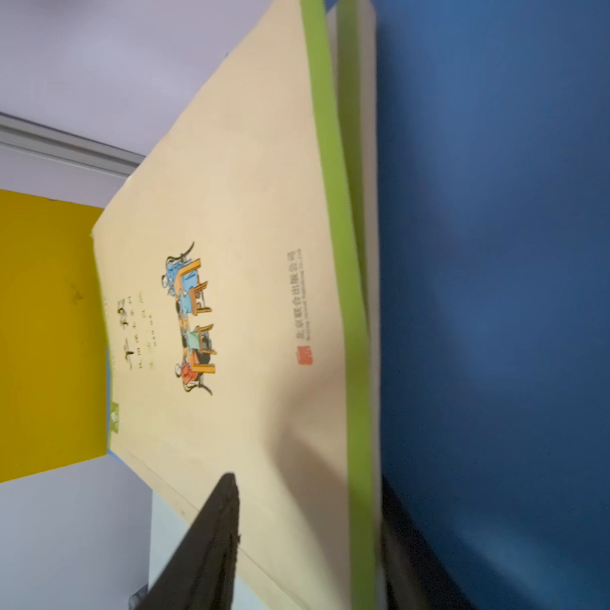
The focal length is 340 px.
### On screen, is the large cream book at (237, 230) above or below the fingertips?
Above

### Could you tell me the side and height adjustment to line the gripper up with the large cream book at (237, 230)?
Left: 2.0 centimetres / up: 5.7 centimetres

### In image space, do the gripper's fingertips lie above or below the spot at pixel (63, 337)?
Below

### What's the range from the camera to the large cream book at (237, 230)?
Approximately 11.1 centimetres

